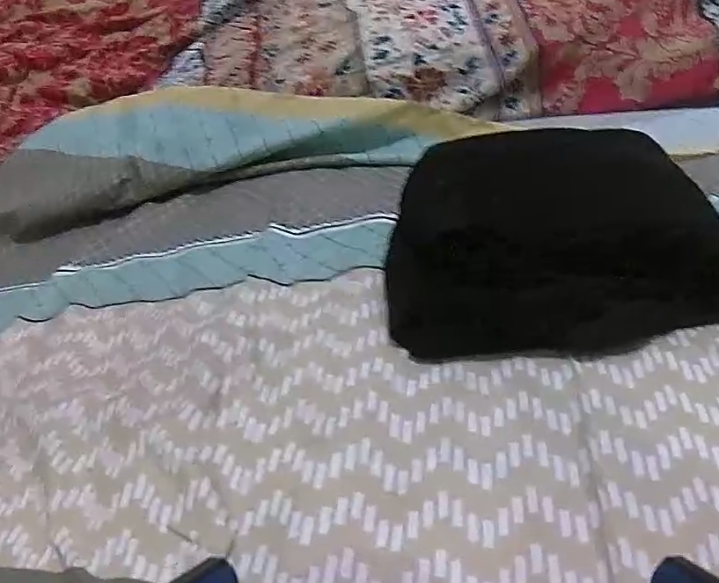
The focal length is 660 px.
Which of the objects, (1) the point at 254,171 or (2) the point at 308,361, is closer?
(2) the point at 308,361

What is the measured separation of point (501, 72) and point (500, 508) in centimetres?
49.0

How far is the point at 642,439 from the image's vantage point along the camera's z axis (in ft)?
0.938

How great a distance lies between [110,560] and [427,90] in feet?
1.733

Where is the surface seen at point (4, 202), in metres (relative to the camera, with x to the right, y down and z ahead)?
(-0.422, -0.122, 0.700)

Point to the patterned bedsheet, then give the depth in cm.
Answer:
(403, 477), 29.9 cm

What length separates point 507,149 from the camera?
1.495ft

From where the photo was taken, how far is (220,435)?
0.344 m

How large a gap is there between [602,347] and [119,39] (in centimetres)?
87.1

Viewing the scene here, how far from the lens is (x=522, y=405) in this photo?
12.81 inches

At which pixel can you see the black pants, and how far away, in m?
[559, 243], 0.361 m

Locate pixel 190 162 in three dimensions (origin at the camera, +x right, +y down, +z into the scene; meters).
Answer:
(-0.178, -0.139, 0.670)

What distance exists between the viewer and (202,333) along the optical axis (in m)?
0.437

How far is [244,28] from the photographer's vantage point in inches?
32.35

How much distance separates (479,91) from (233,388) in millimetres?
415

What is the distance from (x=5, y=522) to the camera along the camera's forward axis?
0.311 meters

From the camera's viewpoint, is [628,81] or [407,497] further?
[628,81]

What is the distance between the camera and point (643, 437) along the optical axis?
28.6cm

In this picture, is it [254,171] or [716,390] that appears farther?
[254,171]
